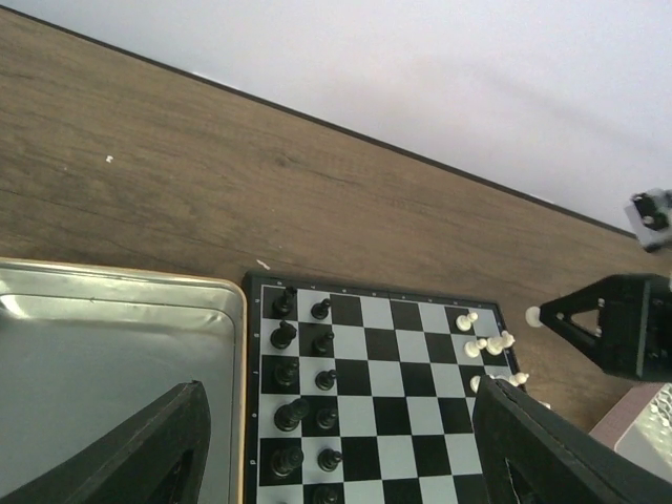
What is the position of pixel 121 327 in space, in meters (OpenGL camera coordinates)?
(-0.171, -0.056, -0.318)

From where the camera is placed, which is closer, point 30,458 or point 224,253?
point 30,458

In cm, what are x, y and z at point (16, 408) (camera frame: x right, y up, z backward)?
(-21.3, -10.1, -26.7)

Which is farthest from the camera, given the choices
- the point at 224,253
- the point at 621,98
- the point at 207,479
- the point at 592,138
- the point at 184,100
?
the point at 592,138

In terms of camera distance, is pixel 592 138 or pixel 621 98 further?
pixel 592 138

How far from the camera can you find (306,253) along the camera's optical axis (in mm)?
424

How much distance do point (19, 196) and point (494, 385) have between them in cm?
40.7

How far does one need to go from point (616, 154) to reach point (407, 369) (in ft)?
1.601

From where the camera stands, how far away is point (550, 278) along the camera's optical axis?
0.551m

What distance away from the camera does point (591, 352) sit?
0.912 ft

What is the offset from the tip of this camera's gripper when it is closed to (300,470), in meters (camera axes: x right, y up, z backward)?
(-0.029, -0.121, -0.201)

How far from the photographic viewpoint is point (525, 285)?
52.4 centimetres

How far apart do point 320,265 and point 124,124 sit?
254 mm

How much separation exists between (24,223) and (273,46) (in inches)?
13.10

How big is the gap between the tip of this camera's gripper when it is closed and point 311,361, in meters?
0.256

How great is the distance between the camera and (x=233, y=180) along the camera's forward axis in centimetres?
44.2

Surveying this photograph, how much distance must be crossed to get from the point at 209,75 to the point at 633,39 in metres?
0.515

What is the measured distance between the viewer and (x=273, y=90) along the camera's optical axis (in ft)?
1.797

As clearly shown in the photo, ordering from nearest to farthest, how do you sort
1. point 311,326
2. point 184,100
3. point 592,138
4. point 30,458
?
point 30,458 < point 311,326 < point 184,100 < point 592,138

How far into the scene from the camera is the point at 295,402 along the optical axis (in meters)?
0.289

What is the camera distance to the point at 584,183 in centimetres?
65.1

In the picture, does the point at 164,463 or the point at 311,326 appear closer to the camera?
the point at 164,463

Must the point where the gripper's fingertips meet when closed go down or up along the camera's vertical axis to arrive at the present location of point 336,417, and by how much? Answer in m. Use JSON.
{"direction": "down", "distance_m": 0.092}

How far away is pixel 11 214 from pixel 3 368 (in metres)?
0.131

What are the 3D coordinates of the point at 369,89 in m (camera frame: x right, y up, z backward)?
(0.038, 0.218, -0.539)

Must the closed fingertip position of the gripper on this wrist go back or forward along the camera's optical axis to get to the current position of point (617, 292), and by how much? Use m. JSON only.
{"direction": "forward", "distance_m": 0.165}

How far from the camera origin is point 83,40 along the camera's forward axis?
0.472m
